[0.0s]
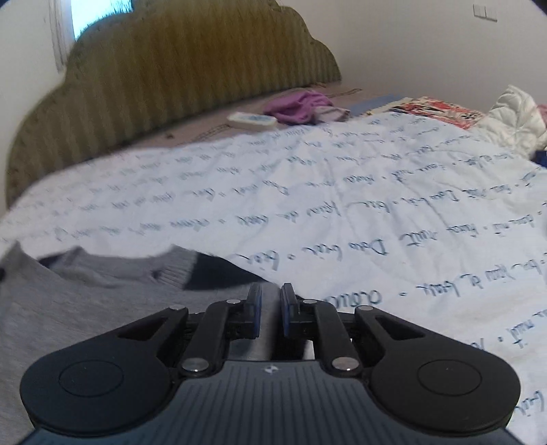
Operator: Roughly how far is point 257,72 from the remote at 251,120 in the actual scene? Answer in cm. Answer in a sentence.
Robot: I'd say 64.3 centimeters.
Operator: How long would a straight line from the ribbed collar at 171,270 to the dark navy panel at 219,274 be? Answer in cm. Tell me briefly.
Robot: Estimated: 4.8 centimeters.
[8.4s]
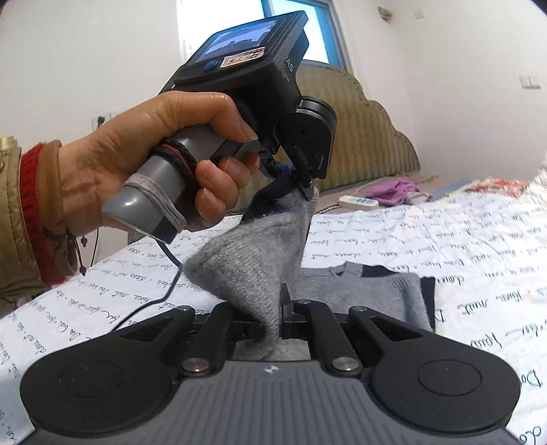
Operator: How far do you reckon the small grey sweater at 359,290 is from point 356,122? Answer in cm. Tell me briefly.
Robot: Around 143.4 centimeters, point to point.
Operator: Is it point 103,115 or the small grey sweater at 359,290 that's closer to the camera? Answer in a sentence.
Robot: The small grey sweater at 359,290 is nearer.
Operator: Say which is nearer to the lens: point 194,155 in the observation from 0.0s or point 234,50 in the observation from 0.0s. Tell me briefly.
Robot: point 194,155 in the observation from 0.0s
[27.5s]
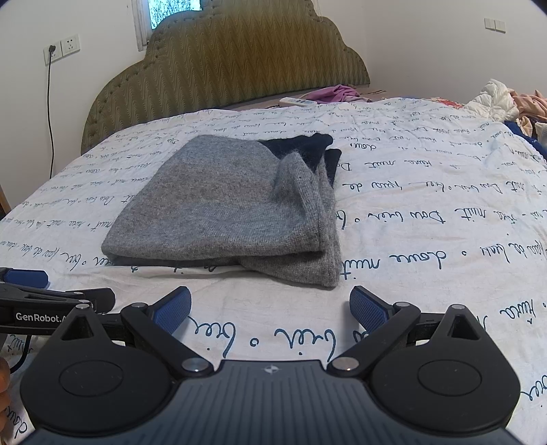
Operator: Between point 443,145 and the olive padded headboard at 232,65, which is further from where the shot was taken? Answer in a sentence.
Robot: It's the olive padded headboard at 232,65.
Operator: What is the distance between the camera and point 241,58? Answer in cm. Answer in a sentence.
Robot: I'd say 110.9 centimeters.
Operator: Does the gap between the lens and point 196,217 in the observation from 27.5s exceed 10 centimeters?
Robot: yes
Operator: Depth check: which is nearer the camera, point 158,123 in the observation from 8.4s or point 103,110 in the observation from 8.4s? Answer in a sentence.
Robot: Point 158,123 in the observation from 8.4s is the nearer one.
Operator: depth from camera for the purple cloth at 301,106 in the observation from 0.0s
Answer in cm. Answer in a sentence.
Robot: That's 74.0 centimeters.
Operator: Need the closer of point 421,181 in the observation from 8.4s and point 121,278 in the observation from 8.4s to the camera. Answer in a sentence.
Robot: Point 121,278 in the observation from 8.4s is nearer the lens.
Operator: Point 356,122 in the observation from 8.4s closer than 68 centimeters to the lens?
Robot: no
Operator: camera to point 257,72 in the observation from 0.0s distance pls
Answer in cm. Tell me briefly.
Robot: Roughly 115.0 centimeters.
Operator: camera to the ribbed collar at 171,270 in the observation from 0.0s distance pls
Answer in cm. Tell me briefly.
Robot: Estimated at 22.1 centimeters.
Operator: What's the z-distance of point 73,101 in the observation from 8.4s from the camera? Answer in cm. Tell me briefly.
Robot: Approximately 74.0 centimeters.
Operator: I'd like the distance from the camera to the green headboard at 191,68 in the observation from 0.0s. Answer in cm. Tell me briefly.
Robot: Maybe 89.7 centimeters.
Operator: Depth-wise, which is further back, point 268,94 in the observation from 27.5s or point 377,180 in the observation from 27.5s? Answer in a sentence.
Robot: Point 268,94 in the observation from 27.5s is the farther one.
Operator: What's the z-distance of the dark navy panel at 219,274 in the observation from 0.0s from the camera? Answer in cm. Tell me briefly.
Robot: 21.4 centimeters.
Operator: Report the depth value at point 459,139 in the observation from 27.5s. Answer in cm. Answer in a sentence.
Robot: Its depth is about 40.9 centimeters.
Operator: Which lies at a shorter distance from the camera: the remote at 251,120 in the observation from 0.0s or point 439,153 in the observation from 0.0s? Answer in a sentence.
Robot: The nearer one is point 439,153 in the observation from 0.0s.
